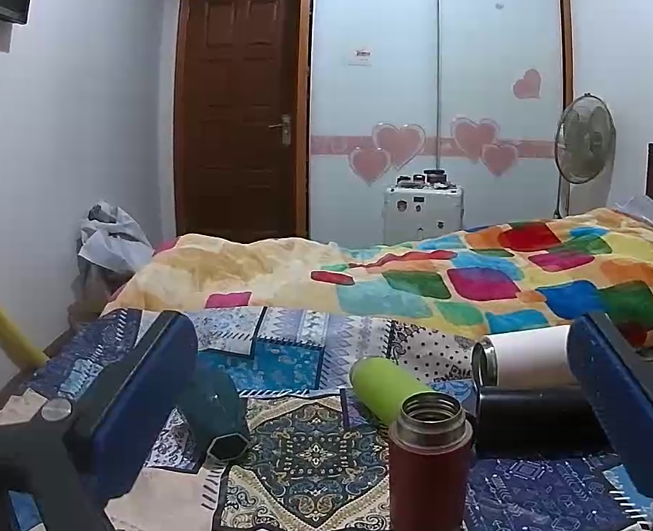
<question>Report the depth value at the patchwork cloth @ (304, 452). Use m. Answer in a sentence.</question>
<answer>The distance from the camera to the patchwork cloth @ (304, 452) is 0.447 metres.</answer>
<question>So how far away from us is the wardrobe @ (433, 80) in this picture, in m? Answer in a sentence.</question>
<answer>The distance between the lens and the wardrobe @ (433, 80) is 2.199 metres.</answer>
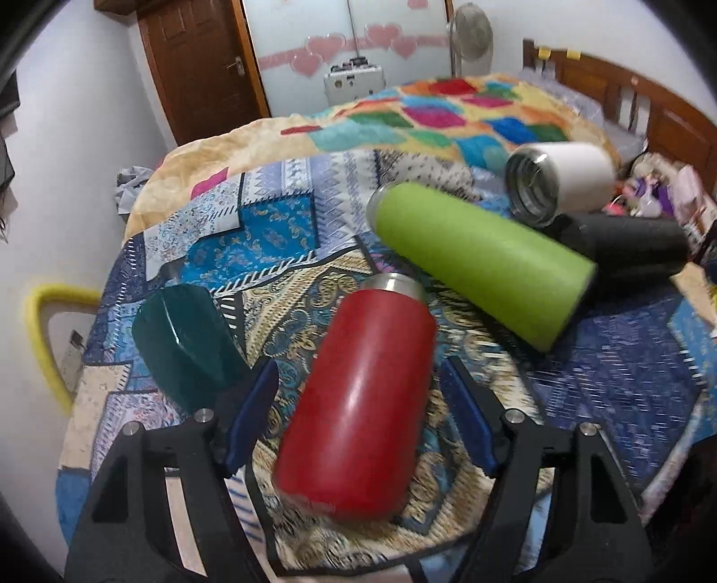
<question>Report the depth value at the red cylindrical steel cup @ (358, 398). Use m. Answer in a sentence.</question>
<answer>The distance from the camera to the red cylindrical steel cup @ (358, 398) is 0.102 metres.</answer>
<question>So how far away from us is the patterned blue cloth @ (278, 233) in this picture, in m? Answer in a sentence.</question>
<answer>The distance between the lens and the patterned blue cloth @ (278, 233) is 0.395 metres.</answer>
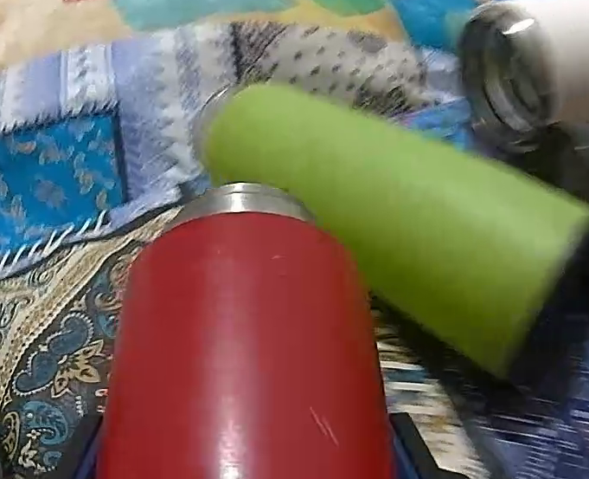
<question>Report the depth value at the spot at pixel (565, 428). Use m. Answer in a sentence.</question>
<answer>The distance from the camera to the spot at pixel (565, 428) is 0.159 metres.</answer>
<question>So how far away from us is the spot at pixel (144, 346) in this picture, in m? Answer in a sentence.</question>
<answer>The distance between the lens and the spot at pixel (144, 346) is 0.095 metres.</answer>
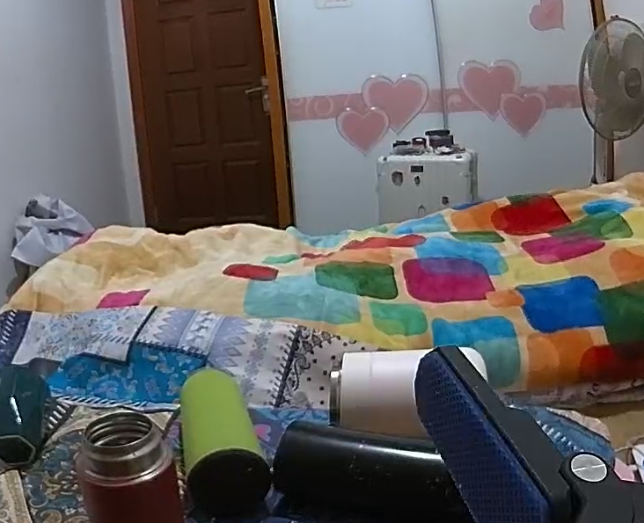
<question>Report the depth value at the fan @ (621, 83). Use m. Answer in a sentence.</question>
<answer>The distance from the camera to the fan @ (621, 83) is 1.650 metres.</answer>
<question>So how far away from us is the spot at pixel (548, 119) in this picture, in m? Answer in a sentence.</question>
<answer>The distance between the lens and the spot at pixel (548, 119) is 2.203 metres.</answer>
